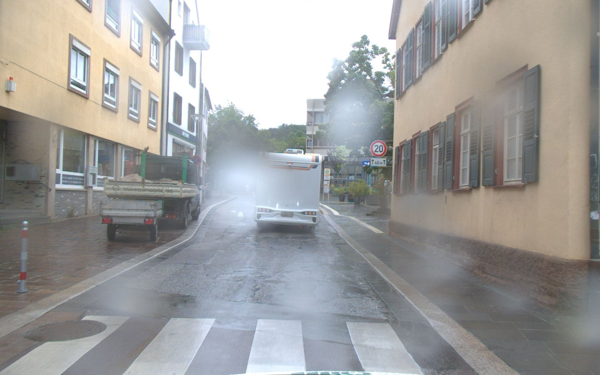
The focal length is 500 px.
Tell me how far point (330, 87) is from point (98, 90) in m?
10.7

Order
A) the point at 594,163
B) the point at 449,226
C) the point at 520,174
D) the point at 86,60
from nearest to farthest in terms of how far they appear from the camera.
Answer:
the point at 594,163 < the point at 520,174 < the point at 449,226 < the point at 86,60

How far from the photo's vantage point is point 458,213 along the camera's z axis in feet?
33.9

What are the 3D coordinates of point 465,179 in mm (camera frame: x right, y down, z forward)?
(3310, -88, 10422)

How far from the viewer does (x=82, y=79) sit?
19942 mm

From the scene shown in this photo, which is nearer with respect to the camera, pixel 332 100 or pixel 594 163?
pixel 594 163

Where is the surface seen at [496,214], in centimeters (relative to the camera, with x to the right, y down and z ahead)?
(319, 47, 842)

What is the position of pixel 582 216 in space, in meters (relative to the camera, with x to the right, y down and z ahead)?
(3.34, 0.36, 6.07)

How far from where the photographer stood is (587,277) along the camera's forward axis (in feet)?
19.6

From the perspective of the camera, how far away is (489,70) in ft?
29.2

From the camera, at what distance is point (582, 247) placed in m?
6.07

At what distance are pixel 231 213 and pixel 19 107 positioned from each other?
12.3 meters

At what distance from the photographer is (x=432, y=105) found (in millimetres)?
12802

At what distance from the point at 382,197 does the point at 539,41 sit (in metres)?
23.5

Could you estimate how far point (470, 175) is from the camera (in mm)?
9962

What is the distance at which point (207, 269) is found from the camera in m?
9.02

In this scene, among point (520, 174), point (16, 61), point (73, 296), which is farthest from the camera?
point (16, 61)

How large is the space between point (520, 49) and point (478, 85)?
172 cm

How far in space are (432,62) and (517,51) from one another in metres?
5.06

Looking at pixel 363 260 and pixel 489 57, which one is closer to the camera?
pixel 489 57

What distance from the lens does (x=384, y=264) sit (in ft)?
33.7

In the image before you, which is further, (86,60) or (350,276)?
(86,60)

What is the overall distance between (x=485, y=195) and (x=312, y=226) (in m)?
8.77
